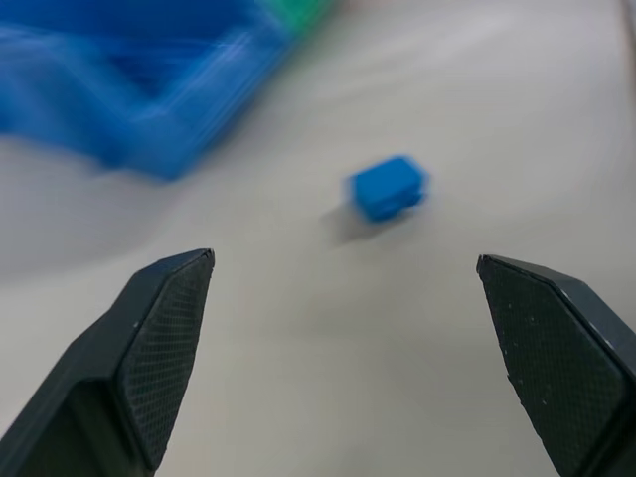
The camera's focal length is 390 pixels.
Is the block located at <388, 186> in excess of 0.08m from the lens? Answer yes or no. yes
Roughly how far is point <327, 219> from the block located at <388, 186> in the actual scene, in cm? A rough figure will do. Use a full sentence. The straight-line distance between point <327, 219> and the block located at <388, 186> is 3cm.
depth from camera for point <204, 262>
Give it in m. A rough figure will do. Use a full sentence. Point <204, 262> has a depth from the camera of 0.09m.
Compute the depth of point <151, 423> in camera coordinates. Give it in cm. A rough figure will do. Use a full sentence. Looking through the camera, point <151, 423> is about 7cm away.
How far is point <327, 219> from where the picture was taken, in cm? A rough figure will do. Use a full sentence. Point <327, 219> appears at a camera distance of 19cm.
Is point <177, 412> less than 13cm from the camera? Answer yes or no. yes
